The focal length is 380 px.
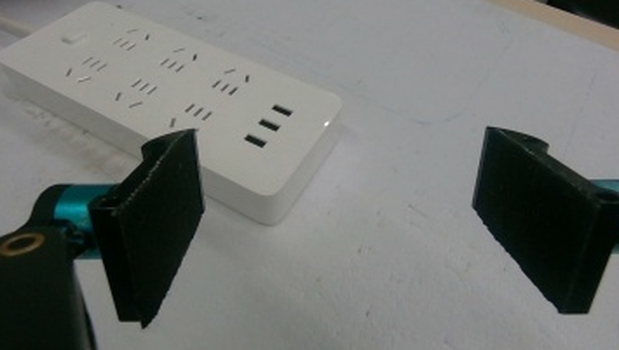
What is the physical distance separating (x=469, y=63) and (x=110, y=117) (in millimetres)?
269

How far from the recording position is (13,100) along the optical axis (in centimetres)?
25.9

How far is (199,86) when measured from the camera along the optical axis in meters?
0.23

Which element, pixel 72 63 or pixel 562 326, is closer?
pixel 562 326

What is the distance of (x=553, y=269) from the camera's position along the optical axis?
0.274ft

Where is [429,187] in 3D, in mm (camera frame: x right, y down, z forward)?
(73, 7, 232)

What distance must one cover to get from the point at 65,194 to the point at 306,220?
0.466 ft

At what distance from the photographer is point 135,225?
0.08m

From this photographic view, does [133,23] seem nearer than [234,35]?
Yes

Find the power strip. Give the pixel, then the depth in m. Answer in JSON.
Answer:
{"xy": [166, 94], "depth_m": 0.227}

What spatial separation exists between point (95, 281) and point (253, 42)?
0.702 ft

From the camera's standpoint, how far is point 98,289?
18.4 cm

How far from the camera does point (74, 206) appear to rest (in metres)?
0.08

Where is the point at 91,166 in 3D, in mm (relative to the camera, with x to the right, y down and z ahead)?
(-132, -5, 229)

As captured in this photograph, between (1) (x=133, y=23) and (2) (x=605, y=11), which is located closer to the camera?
(1) (x=133, y=23)

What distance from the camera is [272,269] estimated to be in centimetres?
19.5

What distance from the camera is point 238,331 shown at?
0.18 m

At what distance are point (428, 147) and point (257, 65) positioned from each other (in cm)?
12.5
